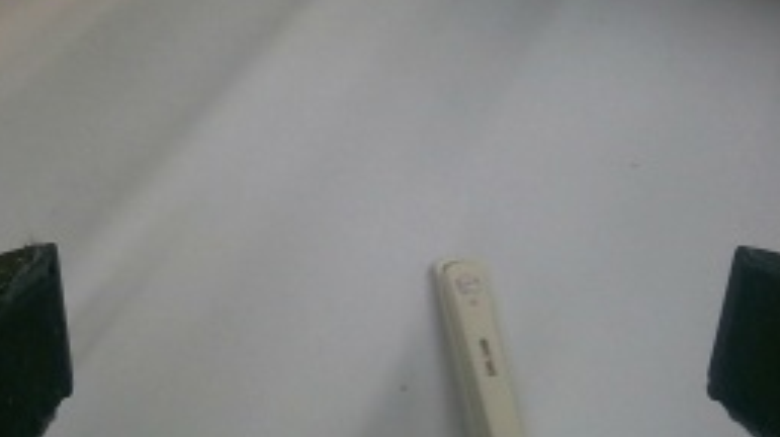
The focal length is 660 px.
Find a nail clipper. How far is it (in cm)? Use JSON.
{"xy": [478, 377], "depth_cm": 17.8}
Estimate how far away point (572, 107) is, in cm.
25.0
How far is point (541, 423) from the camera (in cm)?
18.6
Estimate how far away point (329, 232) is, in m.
0.217
